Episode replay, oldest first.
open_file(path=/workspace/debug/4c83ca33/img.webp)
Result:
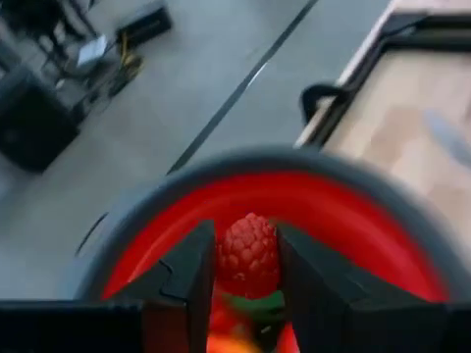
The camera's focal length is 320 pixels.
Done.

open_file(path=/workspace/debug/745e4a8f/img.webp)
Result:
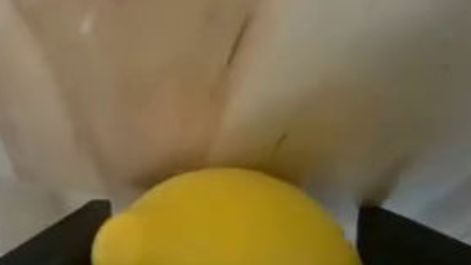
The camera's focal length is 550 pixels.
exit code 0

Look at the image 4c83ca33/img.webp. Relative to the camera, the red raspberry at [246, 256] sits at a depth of 0.3 feet.
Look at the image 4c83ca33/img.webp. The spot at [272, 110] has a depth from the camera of 5.9 feet.
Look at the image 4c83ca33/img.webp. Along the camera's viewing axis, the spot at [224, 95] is 6.7 feet out.
